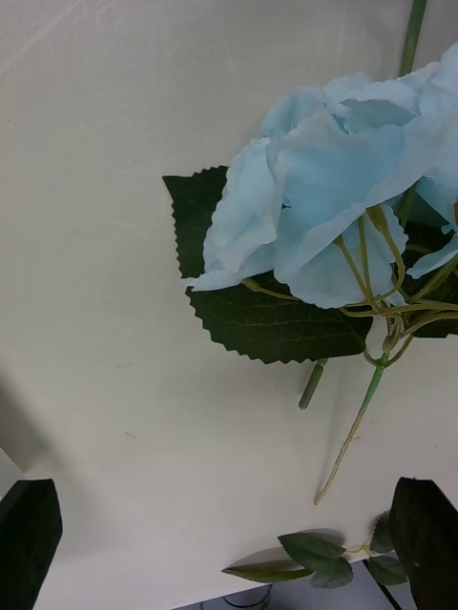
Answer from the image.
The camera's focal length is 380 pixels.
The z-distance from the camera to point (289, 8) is 14.3 cm.
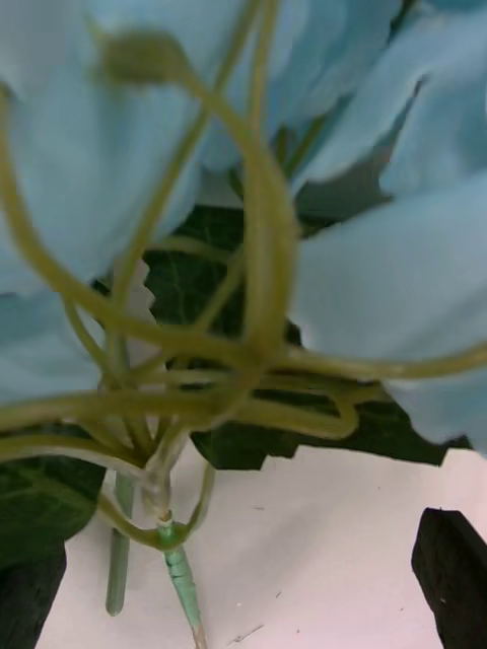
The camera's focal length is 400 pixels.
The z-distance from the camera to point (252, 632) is 14.5 cm.
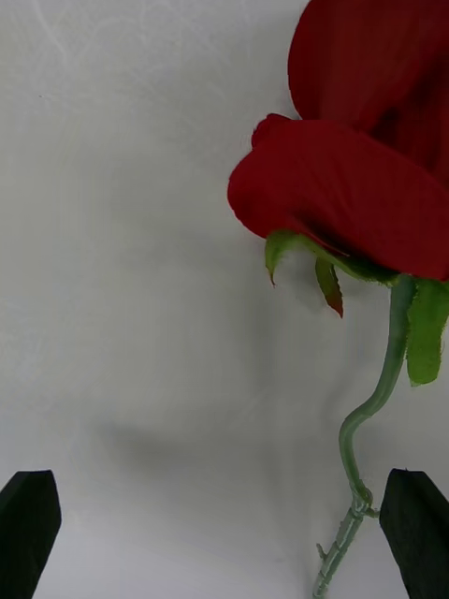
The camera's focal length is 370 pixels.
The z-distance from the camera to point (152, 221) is 11.8 cm.
